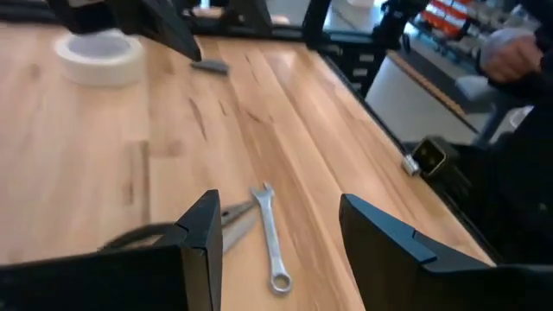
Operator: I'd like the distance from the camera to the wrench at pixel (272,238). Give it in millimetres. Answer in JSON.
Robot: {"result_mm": 285}
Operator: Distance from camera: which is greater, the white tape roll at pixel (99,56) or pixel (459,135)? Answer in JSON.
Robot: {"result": "pixel (459,135)"}
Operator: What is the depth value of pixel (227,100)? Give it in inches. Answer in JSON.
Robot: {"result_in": 17.5}
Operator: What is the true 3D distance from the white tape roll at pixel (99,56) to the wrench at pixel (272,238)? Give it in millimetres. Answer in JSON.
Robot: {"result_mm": 378}
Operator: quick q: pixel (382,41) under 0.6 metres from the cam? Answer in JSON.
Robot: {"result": false}
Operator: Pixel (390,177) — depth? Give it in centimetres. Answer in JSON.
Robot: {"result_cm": 39.2}
